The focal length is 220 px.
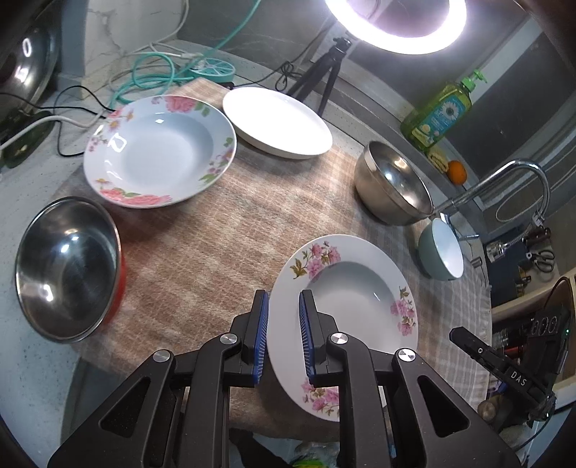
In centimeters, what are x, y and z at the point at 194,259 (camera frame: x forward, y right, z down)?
(19.3, -8.4, 1.9)

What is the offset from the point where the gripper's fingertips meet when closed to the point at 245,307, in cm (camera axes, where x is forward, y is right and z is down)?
(6.5, -3.5, 2.9)

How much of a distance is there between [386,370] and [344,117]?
520 millimetres

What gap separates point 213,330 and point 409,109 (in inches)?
26.63

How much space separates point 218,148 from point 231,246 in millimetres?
113

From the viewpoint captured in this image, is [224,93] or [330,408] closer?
[330,408]

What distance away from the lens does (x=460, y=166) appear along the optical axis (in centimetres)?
45.4

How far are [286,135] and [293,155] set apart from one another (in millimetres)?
80

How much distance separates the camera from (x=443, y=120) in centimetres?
35.8

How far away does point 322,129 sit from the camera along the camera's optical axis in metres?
0.337

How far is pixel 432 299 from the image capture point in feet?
1.025

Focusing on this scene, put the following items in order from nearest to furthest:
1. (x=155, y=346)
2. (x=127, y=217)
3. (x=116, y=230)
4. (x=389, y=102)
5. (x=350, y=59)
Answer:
1. (x=116, y=230)
2. (x=155, y=346)
3. (x=127, y=217)
4. (x=350, y=59)
5. (x=389, y=102)

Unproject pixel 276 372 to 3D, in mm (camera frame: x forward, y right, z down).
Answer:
(154, -6, 107)

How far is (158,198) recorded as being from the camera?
0.175 m

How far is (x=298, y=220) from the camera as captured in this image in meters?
0.261

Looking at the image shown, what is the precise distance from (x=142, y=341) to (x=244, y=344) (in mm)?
130

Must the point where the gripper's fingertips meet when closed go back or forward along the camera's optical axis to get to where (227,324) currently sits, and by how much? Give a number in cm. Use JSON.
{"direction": "forward", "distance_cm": 5.1}

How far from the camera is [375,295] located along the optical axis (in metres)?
0.247

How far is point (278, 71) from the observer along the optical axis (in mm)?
408

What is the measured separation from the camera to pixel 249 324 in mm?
93

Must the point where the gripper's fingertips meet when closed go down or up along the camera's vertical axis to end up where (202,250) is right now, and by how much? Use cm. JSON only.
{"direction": "up", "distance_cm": 2.3}

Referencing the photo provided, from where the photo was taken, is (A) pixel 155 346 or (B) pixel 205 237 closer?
(A) pixel 155 346

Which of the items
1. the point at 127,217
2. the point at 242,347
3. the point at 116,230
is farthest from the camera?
the point at 127,217

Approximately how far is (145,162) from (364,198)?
28.9cm

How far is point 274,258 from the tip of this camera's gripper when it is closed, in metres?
0.099

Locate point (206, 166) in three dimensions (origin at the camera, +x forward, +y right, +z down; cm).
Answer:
(21.8, -8.3, -7.6)

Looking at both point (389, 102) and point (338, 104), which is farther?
point (389, 102)
